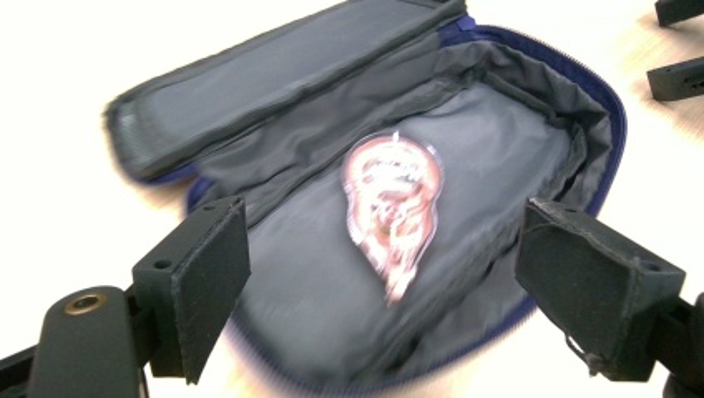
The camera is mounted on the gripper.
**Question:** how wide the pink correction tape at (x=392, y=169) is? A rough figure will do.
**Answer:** 0.04 m

